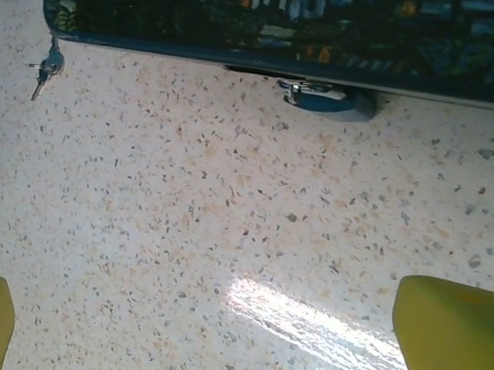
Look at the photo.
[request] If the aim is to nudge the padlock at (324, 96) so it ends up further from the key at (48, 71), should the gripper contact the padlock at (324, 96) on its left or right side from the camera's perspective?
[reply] left
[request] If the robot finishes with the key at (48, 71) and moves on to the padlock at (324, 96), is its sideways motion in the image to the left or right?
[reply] right
